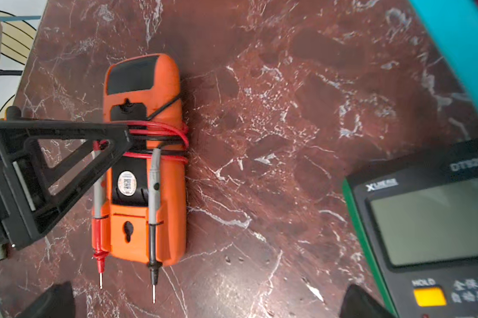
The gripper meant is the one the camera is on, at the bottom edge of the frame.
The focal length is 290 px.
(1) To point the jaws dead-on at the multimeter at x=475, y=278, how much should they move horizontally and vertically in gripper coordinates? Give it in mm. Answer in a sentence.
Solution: The gripper should go 134 millimeters right and 36 millimeters down.
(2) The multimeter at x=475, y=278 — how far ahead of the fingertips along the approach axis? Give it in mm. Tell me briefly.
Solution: Around 37 millimeters to go.
